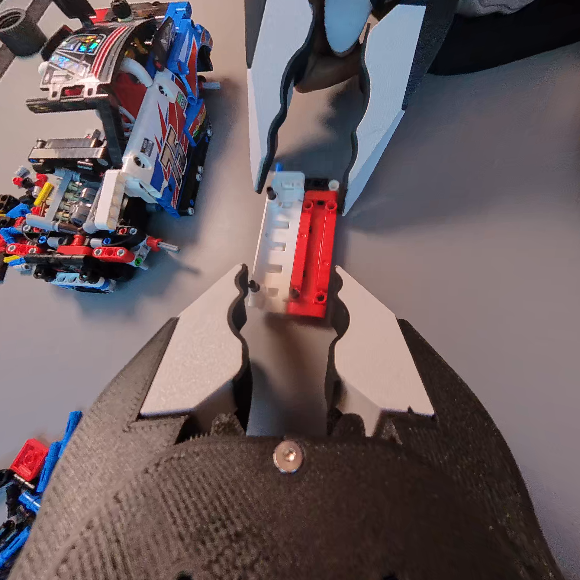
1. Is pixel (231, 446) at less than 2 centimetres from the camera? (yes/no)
no
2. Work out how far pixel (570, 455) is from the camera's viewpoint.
Relative to the camera, pixel (570, 455) sits at a depth of 12.2 centimetres.
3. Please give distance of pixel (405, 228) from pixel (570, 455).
Measured point to point, pixel (405, 228) and pixel (570, 455) are 14.7 centimetres apart.
